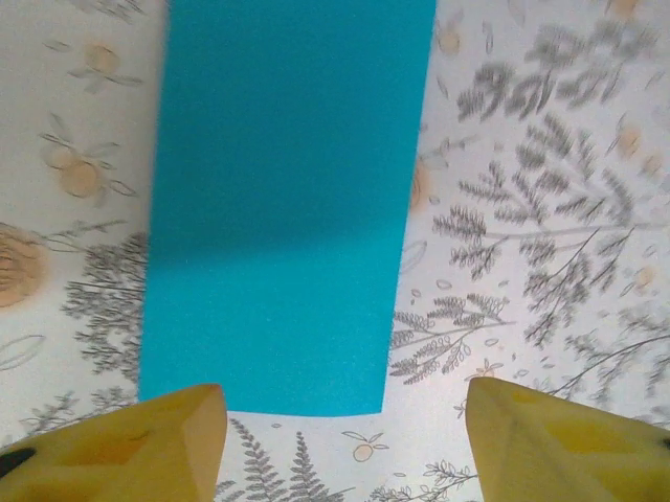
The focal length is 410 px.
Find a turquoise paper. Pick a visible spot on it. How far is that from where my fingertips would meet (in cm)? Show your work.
Where the fingertips would meet: pixel (346, 400), depth ≈ 9.4 cm
Turquoise paper: pixel (291, 96), depth ≈ 15.6 cm
Forward = object depth - fingertip depth = 15.6 - 9.4 = 6.2 cm
Right of the fingertips ≈ -2.0 cm
Down from the fingertips ≈ -9.4 cm
Distance = √(forward² + right² + down²) = √(6.2² + (-2.0)² + (-9.4)²) = 11.4 cm
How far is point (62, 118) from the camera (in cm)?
14.1
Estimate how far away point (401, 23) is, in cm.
16.2
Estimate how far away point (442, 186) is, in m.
0.173
